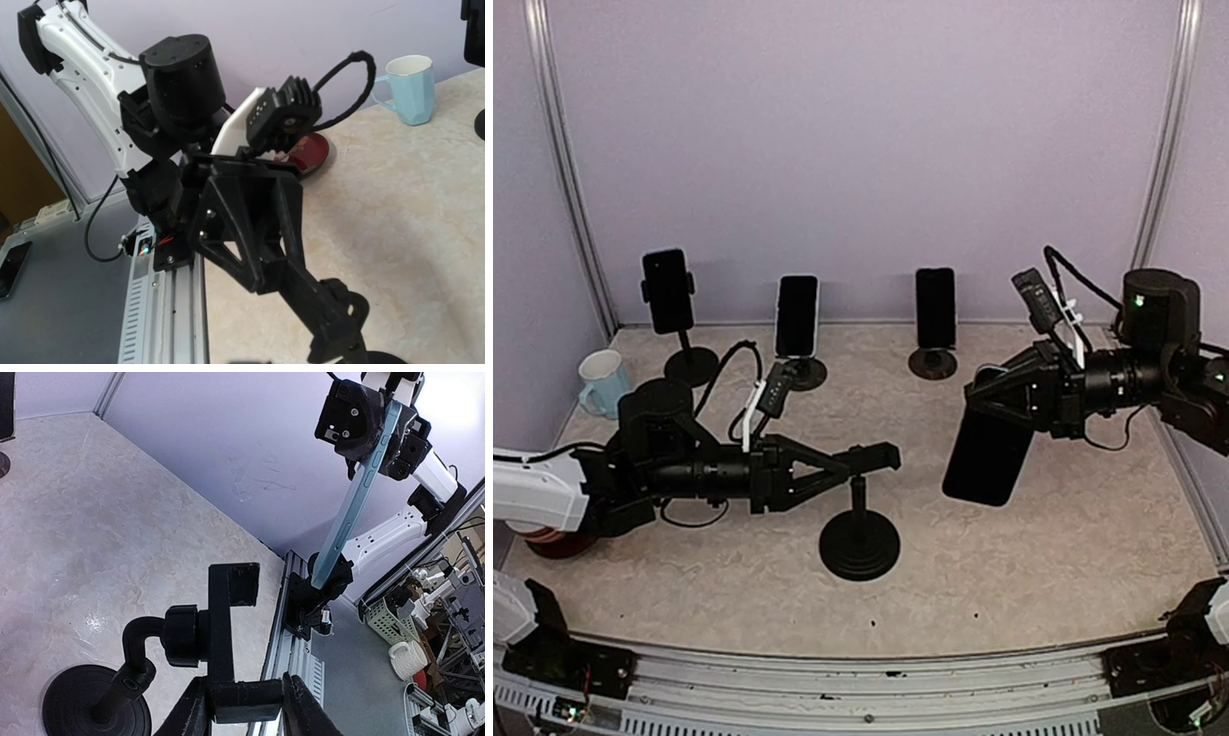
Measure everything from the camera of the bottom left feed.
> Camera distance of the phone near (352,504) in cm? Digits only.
16.0
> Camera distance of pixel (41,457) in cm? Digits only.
38.2
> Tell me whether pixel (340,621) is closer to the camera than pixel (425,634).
Yes
